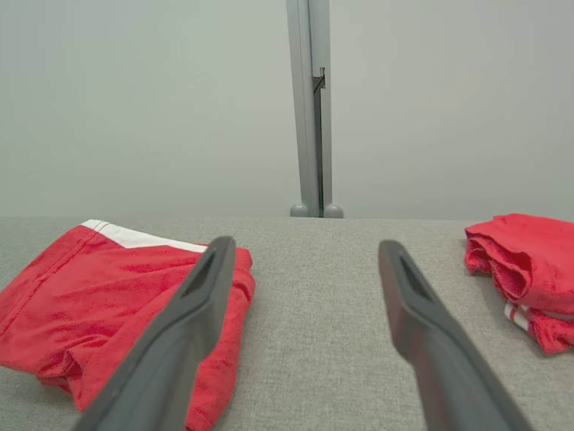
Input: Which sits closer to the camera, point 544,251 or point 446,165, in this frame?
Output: point 544,251
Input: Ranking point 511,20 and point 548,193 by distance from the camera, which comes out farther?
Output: point 548,193
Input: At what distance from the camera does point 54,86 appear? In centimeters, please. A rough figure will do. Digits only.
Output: 74
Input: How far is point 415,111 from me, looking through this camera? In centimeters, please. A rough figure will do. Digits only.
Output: 62
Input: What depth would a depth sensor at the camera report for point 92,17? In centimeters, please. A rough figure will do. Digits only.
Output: 66
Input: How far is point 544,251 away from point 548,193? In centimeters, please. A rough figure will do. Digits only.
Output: 46
